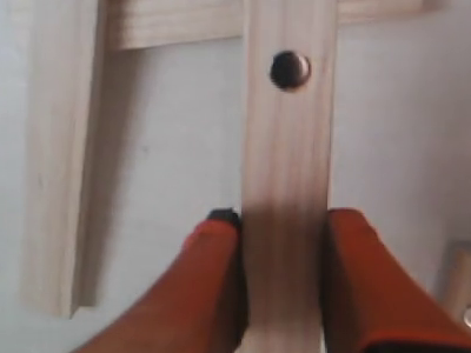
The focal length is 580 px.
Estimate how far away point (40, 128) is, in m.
0.161
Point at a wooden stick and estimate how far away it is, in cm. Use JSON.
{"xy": [291, 15], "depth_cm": 10.0}
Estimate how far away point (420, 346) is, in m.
0.064
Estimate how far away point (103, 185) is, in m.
0.175
